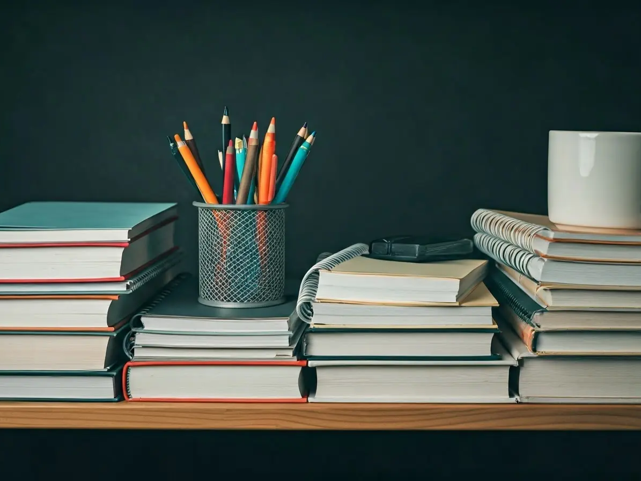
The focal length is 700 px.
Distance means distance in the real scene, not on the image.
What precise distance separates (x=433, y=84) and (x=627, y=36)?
0.30 meters

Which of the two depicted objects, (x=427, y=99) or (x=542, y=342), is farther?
(x=427, y=99)

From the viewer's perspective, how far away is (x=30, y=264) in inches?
30.4

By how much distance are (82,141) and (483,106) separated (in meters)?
0.64

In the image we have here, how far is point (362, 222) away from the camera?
113 cm

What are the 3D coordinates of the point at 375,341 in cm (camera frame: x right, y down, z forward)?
(6, 11, 76)

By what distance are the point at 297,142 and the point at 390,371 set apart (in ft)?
0.98

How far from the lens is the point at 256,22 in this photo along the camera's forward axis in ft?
3.58

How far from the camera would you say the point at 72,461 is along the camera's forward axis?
46.7 inches

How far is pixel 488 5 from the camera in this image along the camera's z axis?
1.08 meters

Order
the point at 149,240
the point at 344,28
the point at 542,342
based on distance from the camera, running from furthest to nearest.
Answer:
the point at 344,28
the point at 149,240
the point at 542,342

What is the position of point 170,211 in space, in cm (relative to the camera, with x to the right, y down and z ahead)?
(-22, -4, 101)

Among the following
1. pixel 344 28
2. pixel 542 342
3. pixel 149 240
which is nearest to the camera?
pixel 542 342

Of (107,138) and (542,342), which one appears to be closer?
(542,342)

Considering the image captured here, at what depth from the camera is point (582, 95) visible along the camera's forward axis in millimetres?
1082

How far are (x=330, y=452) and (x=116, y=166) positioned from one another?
59 cm

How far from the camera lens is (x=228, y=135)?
858 millimetres

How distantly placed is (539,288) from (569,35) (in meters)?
0.51

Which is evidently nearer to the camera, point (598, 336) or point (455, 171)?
point (598, 336)

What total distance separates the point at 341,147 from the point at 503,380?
490 mm

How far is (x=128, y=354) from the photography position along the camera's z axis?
779 millimetres

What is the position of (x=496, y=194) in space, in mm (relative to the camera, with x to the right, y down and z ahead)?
(281, -73, 1117)

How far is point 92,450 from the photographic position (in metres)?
1.18
